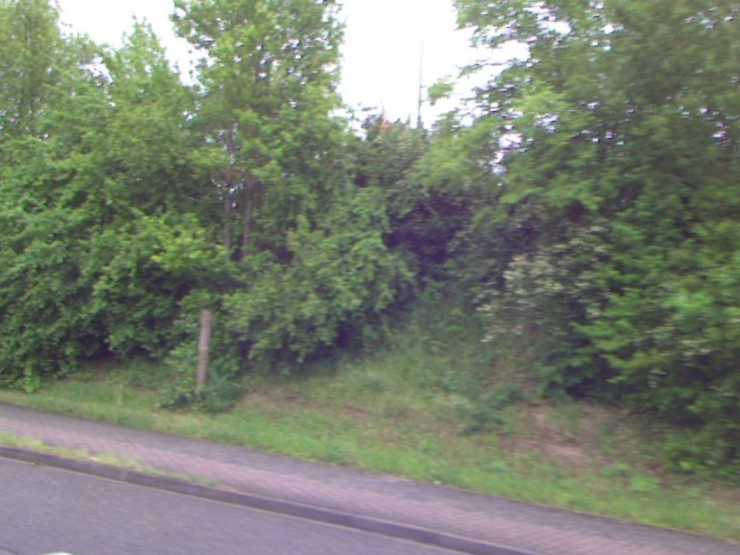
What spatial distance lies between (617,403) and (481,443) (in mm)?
2233

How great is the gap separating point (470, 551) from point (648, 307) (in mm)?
5589

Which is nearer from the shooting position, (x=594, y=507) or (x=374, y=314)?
(x=594, y=507)

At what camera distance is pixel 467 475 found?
12.5 metres

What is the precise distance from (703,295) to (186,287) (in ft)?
36.3

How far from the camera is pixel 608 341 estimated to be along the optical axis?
12.6 metres

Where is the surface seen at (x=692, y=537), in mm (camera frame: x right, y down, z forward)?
(3714, 2867, 9929)

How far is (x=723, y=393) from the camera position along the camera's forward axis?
11.8 m

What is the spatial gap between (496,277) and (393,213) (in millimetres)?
2586

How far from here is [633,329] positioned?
41.4ft

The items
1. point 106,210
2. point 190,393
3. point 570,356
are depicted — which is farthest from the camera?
point 106,210

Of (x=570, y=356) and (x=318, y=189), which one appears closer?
(x=570, y=356)

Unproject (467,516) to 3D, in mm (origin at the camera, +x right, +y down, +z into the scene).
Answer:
(1091, 2550, 9632)

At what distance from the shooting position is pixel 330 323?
1564 cm

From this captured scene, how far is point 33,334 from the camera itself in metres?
17.8

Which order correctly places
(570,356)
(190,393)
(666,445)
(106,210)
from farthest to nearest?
(106,210), (190,393), (570,356), (666,445)

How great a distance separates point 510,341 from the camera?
50.0 feet

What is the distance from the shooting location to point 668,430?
13.0m

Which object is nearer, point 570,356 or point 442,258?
point 570,356

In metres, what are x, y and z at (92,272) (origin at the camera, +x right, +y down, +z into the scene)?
(-5.25, -0.08, 17.09)

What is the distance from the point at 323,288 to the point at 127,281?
4.95 meters

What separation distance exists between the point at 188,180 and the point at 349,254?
4.73 metres

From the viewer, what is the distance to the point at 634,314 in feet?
41.0
